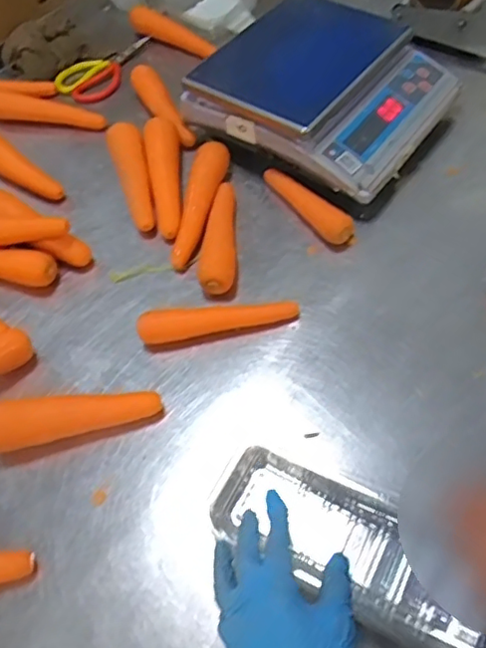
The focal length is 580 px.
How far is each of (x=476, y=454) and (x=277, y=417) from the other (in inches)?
7.83

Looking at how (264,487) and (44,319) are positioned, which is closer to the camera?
(264,487)

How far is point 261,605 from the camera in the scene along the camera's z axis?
421 millimetres

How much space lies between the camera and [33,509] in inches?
23.12

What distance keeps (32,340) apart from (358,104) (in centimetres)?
51.6

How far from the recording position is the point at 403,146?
75.7 cm

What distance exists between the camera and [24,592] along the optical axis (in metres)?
0.541

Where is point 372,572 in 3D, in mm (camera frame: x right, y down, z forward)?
(109, 207, 493)

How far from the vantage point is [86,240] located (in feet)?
2.526

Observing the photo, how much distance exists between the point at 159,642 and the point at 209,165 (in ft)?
1.795

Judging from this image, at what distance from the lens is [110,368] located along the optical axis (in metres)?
0.664

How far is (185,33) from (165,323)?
60.0 cm

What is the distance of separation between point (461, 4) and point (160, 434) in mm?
806

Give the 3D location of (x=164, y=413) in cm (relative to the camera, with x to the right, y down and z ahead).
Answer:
(-8.3, 9.5, 62.7)

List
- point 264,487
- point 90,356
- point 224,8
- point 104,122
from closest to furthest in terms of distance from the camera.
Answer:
point 264,487, point 90,356, point 104,122, point 224,8

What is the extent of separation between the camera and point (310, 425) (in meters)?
0.602

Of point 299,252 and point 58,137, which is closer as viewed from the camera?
point 299,252

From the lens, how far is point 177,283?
72.1 centimetres

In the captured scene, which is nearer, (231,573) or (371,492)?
(231,573)

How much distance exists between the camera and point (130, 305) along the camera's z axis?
2.328 ft

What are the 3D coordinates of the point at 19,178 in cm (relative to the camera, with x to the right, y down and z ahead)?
(-31.5, -20.5, 81.5)

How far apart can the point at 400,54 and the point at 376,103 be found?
0.110 metres

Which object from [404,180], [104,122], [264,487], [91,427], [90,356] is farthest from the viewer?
[104,122]
